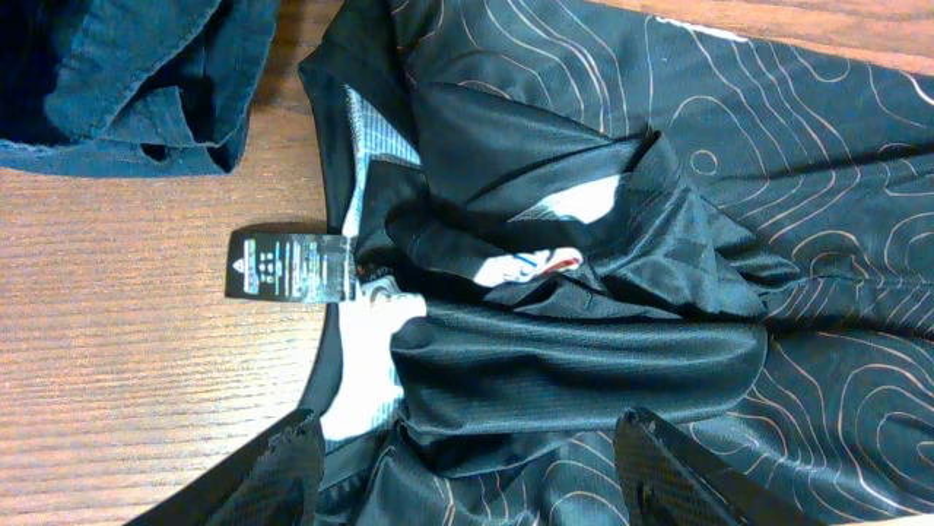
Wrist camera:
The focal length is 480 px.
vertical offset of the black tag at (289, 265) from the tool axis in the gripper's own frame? It's 0.9 in down.
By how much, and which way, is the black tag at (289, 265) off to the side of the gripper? 3.2 in left, more or less.
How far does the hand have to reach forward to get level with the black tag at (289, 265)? 4.7 in or so.
